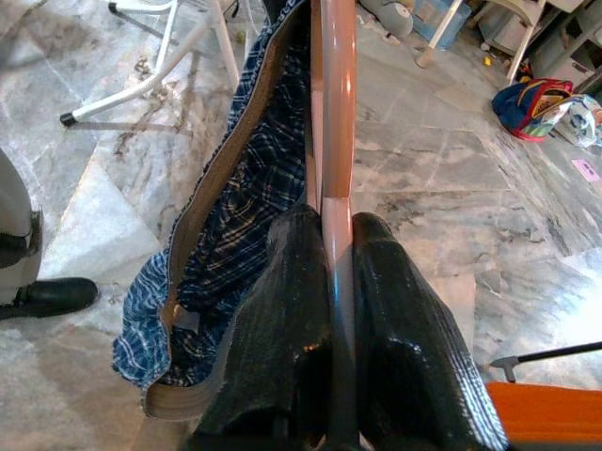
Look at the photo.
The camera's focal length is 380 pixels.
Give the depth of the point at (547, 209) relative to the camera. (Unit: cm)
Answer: 151.5 cm
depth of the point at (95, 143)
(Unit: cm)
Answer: 92.7 cm
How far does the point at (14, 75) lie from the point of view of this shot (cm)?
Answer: 94.1 cm
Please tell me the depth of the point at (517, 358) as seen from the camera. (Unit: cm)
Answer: 98.3 cm
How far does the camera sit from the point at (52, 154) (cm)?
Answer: 87.2 cm
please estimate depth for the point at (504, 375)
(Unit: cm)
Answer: 100.9 cm
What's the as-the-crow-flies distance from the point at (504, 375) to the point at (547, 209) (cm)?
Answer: 81.2 cm
